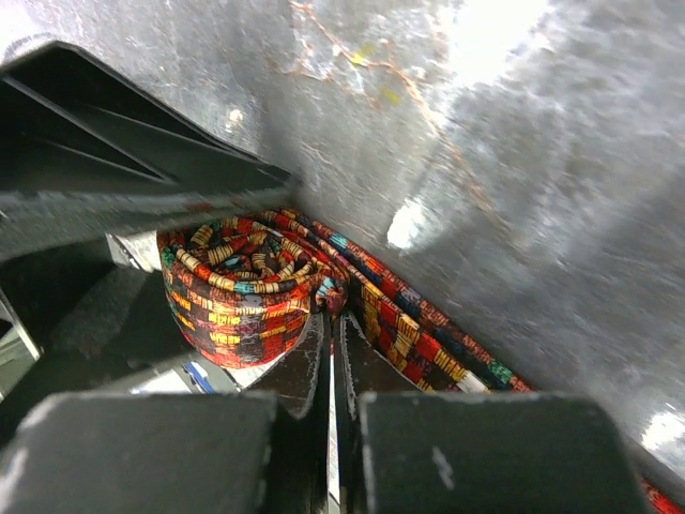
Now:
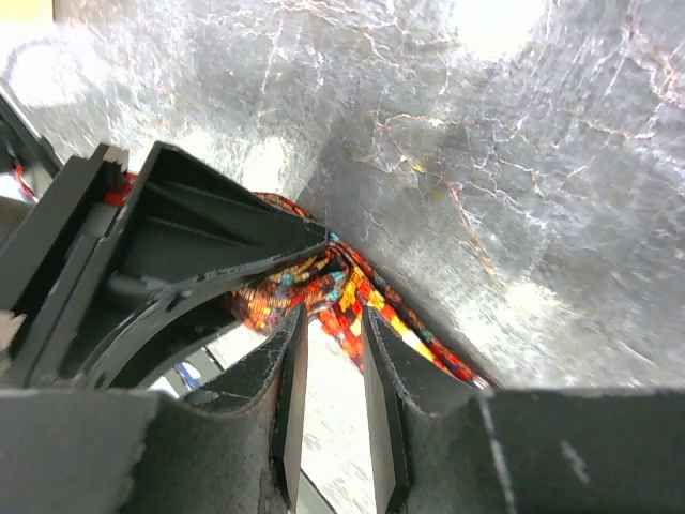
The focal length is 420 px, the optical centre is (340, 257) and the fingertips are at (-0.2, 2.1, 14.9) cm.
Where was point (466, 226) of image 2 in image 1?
[438, 138]
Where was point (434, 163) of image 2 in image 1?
[377, 44]
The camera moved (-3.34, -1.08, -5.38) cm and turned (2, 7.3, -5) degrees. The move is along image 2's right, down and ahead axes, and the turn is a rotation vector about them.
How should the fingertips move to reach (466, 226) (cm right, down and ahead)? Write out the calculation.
In image 1: (438, 138)
Lens distortion: small
With the camera's turn undone = (438, 138) rotated by (-2, -7.3, 5) degrees = (391, 163)
Parallax in x = 391 - 466 = -75 px
Pixels from centre = 391 - 340 = 51 px
Depth = (focal length * move right - pixels from centre * move ahead) / parallax = (420 * (-3.34) - 51 * (-5.38)) / (-75) = (-1402.8 - (-274.38)) / (-75) = -1128.42 / (-75) = 15.0 cm
Right of the camera = (x - centre x) * depth / focal length = (466 - 340) * 15.0 / 420 = 4.5 cm
Down from the camera = (y - centre y) * depth / focal length = (226 - 257) * 15.0 / 420 = -1.1 cm
From the fingertips = (right, down, depth) - fingertips = (4.5, -1.1, 15.0) - (-0.2, 2.1, 14.9) = (4.7, -3.2, 0.1) cm
Is that point where the fingertips would close? no
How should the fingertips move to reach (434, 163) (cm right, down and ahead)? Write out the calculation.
In image 1: (377, 44)
Lens distortion: small
With the camera's turn undone = (377, 44) rotated by (-2, -7.3, 5) degrees = (341, 65)
Parallax in y = 65 - 163 = -98 px
Pixels from centre = 65 - 257 = -192 px
Depth = (focal length * move down - pixels from centre * move ahead) / parallax = (420 * (-1.08) - (-192) * (-5.38)) / (-98) = (-453.6 - 1032.96) / (-98) = -1486.56 / (-98) = 15.2 cm
Right of the camera = (x - centre x) * depth / focal length = (434 - 340) * 15.2 / 420 = 3.4 cm
Down from the camera = (y - centre y) * depth / focal length = (163 - 257) * 15.2 / 420 = -3.4 cm
From the fingertips = (right, down, depth) - fingertips = (3.4, -3.4, 15.2) - (-0.2, 2.1, 14.9) = (3.6, -5.5, 0.3) cm
Is that point where the fingertips would close? no
